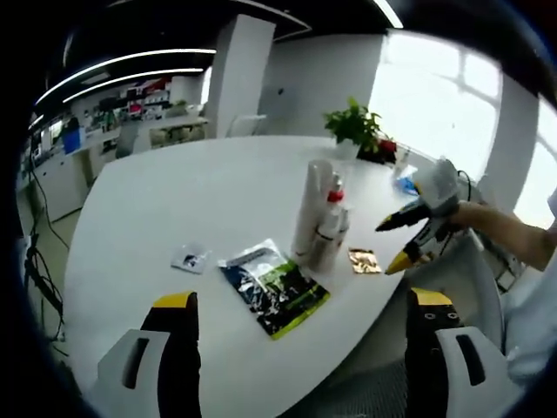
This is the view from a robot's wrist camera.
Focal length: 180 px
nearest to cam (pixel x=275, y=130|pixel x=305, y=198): pixel x=305, y=198
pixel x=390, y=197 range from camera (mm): 676
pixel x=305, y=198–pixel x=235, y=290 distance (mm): 170
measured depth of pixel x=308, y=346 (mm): 196
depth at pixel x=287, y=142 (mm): 1157
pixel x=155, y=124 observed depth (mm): 1695
